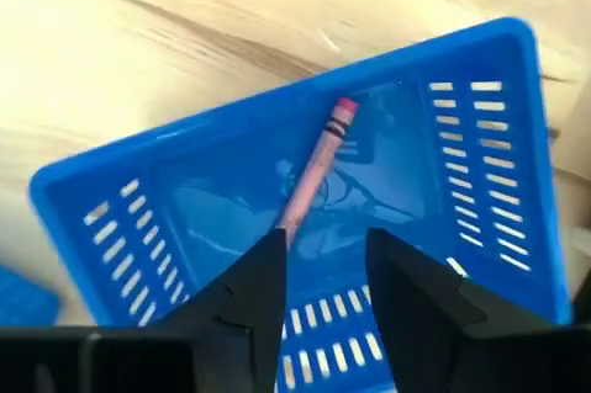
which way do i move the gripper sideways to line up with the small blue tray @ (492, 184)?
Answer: Right
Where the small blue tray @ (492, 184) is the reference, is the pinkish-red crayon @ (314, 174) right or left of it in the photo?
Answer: Left
